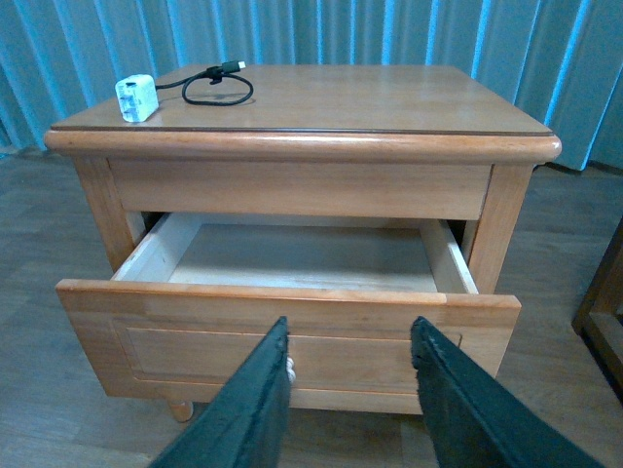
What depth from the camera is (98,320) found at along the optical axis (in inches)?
12.95

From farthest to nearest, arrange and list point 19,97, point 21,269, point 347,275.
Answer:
point 19,97, point 21,269, point 347,275

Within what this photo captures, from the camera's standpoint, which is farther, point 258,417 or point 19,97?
point 19,97

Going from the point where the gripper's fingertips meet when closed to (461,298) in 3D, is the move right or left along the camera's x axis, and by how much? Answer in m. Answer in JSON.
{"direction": "right", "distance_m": 0.106}

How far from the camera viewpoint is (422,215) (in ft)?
1.283

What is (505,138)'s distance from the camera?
340 mm

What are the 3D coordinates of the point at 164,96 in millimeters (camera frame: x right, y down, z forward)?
(-183, -177, 480)

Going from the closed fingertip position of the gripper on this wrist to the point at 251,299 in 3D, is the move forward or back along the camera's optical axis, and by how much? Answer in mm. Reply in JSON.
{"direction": "forward", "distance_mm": 202}

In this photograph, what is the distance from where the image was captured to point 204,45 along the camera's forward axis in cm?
144.6

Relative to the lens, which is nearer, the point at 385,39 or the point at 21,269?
the point at 21,269

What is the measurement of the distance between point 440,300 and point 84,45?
1.752 m

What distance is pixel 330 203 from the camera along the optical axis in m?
0.390

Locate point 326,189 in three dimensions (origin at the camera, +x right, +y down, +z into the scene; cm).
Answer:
(1.4, -4.8, 38.1)

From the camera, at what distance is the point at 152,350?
1.132 ft

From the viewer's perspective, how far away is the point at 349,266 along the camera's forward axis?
506 millimetres

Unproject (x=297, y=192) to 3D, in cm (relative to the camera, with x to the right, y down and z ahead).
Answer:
(-1.4, -4.6, 38.6)

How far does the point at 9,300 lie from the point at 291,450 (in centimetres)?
78.5

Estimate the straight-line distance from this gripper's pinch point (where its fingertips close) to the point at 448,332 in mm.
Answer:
238

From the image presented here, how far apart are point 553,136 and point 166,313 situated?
1.213ft

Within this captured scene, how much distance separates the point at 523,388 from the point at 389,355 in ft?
1.659

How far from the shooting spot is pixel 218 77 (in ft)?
1.521

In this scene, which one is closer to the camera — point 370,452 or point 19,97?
point 370,452

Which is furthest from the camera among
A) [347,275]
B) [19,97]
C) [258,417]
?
[19,97]

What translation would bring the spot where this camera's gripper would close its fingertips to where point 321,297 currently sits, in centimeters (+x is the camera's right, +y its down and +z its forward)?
(0.0, 2.3, 19.7)

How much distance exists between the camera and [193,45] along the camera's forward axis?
1454 mm

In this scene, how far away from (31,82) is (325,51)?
124.7cm

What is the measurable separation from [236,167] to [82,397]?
582 mm
